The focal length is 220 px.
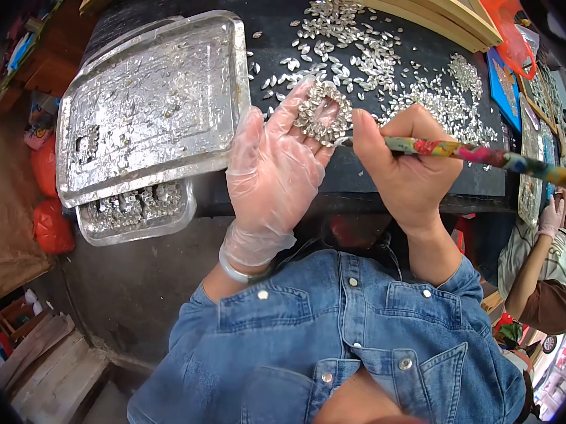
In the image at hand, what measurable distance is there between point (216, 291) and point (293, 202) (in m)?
0.17

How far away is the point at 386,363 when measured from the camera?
13.4 cm

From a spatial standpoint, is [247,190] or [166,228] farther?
[166,228]

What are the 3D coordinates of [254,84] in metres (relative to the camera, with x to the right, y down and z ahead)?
(-0.032, -0.143, 0.212)

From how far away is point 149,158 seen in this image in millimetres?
204

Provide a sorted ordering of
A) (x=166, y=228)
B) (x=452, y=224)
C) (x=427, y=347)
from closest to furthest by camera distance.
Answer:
(x=427, y=347) < (x=166, y=228) < (x=452, y=224)

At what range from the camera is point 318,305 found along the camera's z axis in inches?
8.61

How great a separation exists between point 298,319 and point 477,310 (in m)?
0.24

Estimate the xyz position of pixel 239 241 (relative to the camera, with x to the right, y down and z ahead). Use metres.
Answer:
(-0.042, 0.028, 0.206)

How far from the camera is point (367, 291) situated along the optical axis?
0.23 metres

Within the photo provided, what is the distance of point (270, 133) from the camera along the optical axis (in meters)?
0.18

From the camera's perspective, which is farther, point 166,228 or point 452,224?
point 452,224

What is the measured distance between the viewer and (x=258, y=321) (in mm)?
202

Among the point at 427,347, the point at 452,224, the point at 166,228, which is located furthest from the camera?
the point at 452,224

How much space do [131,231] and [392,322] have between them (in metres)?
0.31

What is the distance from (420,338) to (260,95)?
0.31m

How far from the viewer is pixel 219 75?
0.20m

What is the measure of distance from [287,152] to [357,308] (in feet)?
0.57

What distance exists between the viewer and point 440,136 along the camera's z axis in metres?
0.10

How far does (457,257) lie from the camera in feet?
0.70

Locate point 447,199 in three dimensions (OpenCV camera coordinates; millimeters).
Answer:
(238, -20, 248)

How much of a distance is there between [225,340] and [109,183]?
8.66 inches
